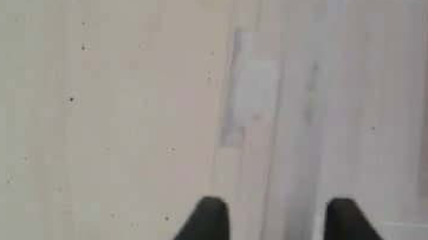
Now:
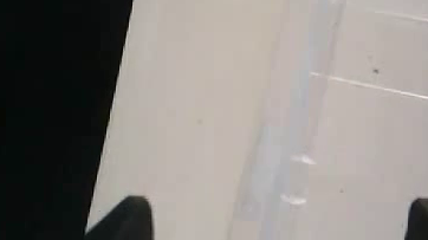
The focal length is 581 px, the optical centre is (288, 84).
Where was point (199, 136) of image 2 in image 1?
out of view
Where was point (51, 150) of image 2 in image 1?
out of view
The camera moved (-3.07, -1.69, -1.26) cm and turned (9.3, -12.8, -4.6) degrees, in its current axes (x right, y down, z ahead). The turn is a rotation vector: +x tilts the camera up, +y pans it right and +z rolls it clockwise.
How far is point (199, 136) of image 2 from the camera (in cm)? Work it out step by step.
Same point in image 1: out of view, so can't triangulate
Depth ~ 31.8 cm
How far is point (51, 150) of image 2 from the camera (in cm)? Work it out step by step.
Same point in image 1: out of view, so can't triangulate
Depth ~ 30.9 cm
